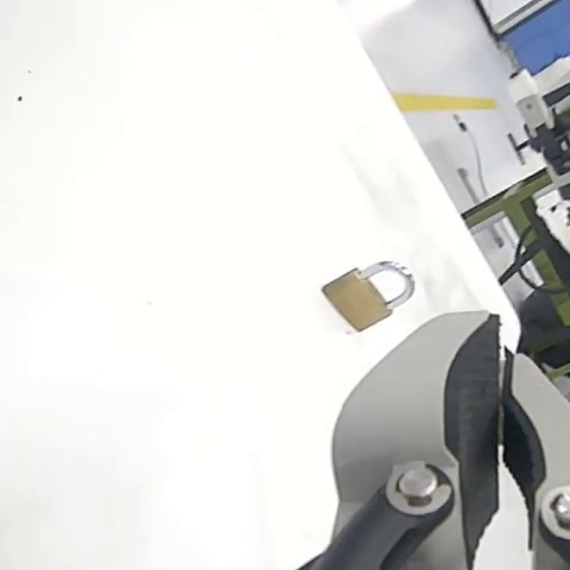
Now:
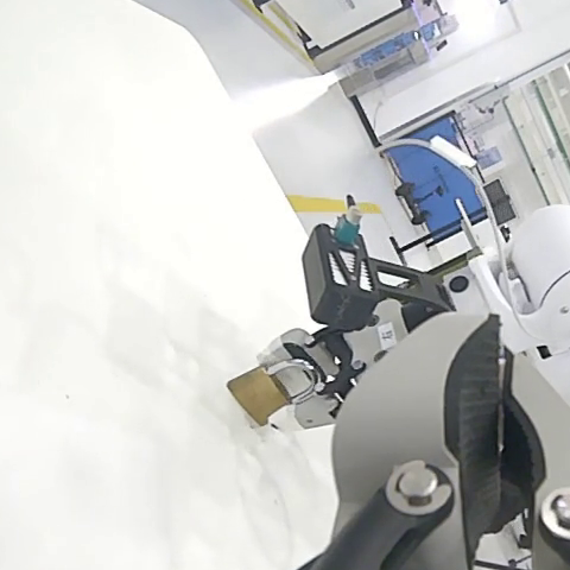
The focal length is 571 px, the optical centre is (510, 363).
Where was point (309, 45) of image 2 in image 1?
out of view
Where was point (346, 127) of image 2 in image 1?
[460, 16]
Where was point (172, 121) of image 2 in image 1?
[259, 8]
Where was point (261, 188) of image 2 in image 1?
[359, 79]
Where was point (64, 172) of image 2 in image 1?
[140, 66]
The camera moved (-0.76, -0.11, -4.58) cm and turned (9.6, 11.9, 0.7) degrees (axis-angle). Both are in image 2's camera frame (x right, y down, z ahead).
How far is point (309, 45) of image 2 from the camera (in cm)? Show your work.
In image 1: out of view, so can't triangulate
Depth ≈ 434.4 cm
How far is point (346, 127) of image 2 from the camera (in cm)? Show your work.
In image 1: (460, 16)
Lens distortion: too large to triangulate
Depth ≈ 452.0 cm
